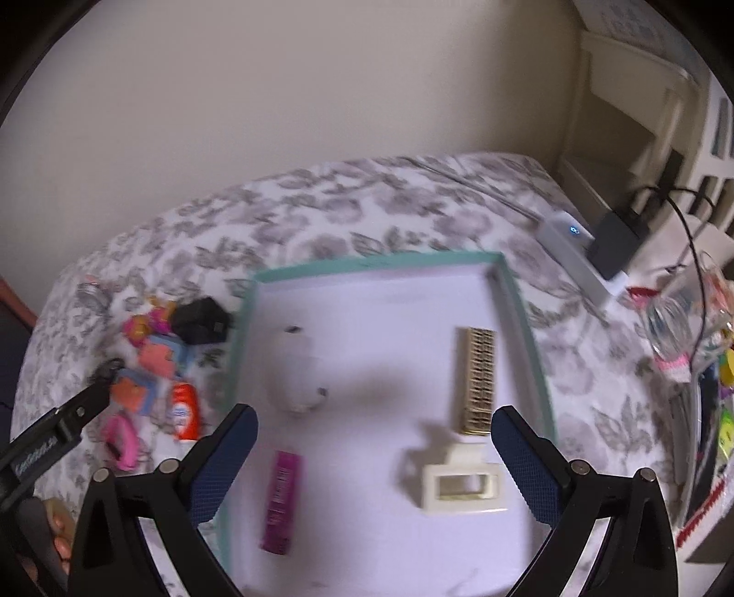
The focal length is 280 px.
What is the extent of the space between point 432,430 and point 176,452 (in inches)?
8.88

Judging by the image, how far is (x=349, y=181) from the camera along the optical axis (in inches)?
14.05

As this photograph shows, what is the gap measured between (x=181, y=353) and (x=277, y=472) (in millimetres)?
150

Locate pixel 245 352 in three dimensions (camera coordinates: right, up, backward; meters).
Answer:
(-0.107, -0.024, -0.221)

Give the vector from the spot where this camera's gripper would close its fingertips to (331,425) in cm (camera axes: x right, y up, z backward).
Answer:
(-3.1, -3.8, -6.8)

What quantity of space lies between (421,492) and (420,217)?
273 millimetres

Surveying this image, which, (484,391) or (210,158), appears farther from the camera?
(210,158)

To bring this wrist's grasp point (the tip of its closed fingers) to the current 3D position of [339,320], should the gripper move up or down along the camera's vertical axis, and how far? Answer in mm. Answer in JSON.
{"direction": "up", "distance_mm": 39}

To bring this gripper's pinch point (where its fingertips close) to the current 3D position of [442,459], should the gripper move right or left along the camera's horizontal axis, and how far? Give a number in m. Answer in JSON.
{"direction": "right", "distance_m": 0.048}

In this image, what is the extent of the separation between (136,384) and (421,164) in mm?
458

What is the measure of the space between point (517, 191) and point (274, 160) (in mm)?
375

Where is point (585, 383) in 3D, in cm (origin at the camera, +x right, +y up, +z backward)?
(18.2, -5.1, -18.8)

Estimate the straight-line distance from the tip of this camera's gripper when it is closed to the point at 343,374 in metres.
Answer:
0.09

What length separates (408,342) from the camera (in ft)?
0.74

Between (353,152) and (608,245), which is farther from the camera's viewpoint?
(353,152)

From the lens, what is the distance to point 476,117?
1.126 feet

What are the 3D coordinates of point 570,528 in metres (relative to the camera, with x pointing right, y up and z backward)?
(0.046, -0.047, -0.040)

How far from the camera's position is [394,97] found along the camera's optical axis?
0.32 metres

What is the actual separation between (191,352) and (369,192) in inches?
11.16

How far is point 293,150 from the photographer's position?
37.8cm

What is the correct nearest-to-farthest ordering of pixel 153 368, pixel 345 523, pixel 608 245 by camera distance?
pixel 345 523 < pixel 608 245 < pixel 153 368

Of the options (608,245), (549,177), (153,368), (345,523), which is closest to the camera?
(345,523)

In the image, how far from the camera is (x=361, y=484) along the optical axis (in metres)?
0.17

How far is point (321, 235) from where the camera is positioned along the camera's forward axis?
0.30 metres

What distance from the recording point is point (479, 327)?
0.23m

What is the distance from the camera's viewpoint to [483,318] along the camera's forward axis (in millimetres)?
228
